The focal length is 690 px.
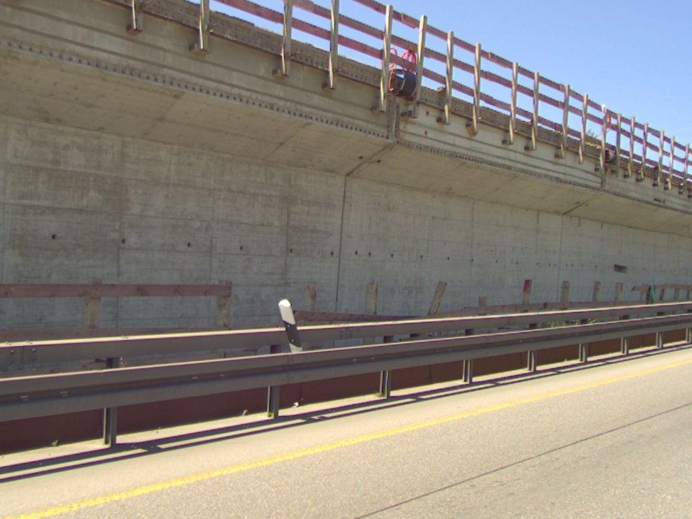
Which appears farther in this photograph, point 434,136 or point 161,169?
point 434,136

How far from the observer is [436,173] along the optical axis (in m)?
15.2

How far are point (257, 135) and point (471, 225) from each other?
25.3 ft

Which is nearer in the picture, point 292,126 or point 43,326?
point 43,326

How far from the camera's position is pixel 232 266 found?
11370mm

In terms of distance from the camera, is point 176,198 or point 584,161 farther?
point 584,161

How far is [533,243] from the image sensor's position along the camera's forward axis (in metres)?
19.9

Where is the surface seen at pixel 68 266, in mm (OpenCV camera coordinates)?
(-3774, 97, 9021)

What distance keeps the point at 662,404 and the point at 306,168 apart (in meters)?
6.66

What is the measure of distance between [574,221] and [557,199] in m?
2.03

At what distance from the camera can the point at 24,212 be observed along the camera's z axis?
27.8ft

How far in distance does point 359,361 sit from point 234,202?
172 inches

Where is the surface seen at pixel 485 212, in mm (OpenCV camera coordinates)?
(3286, -1098, 17822)

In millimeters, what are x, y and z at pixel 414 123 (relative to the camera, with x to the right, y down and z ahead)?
(1231, -2461, 13526)

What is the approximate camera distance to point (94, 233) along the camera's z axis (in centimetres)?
930

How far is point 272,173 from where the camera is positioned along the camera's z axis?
473 inches

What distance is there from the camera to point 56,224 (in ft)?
29.1

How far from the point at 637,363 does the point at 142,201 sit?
8848 millimetres

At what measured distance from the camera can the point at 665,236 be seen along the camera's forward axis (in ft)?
93.6

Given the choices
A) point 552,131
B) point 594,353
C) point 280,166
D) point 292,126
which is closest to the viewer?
point 292,126

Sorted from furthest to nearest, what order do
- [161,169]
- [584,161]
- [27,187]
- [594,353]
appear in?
1. [584,161]
2. [594,353]
3. [161,169]
4. [27,187]

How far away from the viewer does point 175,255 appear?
10.4 metres

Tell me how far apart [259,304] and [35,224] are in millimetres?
4303
